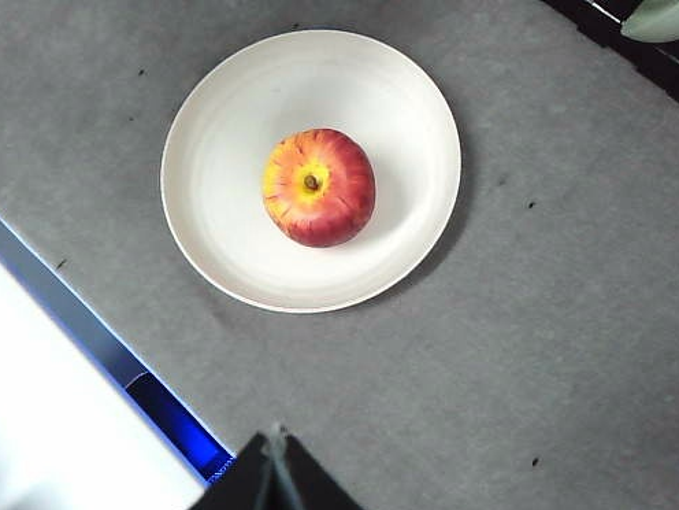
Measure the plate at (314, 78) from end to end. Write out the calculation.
Real size ≈ 19.9 cm
Edge pixels: (162, 171), (459, 171)
Size in the image = 459 - 162 = 297 px
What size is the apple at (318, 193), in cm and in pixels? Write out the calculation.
Real size ≈ 7.1 cm
Edge pixels: (318, 129), (318, 246)
Size in the image = 246 - 129 = 117 px
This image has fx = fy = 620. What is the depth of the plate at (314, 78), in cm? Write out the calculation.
Depth = focal length * real size / size in the image = 620 * 19.9 / 297 = 41.5 cm
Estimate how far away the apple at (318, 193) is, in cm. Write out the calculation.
Depth = focal length * real size / size in the image = 620 * 7.1 / 117 = 37.6 cm
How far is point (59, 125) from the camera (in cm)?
47.1
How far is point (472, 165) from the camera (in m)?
0.418
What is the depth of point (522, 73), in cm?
42.5
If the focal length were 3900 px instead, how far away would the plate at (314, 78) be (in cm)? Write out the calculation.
Depth = focal length * real size / size in the image = 3900 * 19.9 / 297 = 261.3 cm
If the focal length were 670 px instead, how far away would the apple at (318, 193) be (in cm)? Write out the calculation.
Depth = focal length * real size / size in the image = 670 * 7.1 / 117 = 40.7 cm
